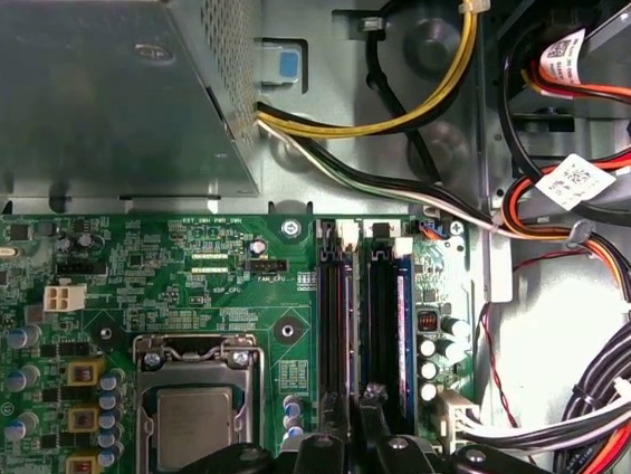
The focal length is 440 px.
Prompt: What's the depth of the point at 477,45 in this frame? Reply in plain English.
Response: Its depth is about 20.9 centimetres.

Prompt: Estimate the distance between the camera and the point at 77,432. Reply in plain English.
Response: 18.0 centimetres, roughly.

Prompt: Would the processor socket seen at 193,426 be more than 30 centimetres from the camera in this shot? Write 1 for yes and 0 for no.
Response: 0

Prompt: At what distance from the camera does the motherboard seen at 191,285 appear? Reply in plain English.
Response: 18.9 centimetres from the camera.

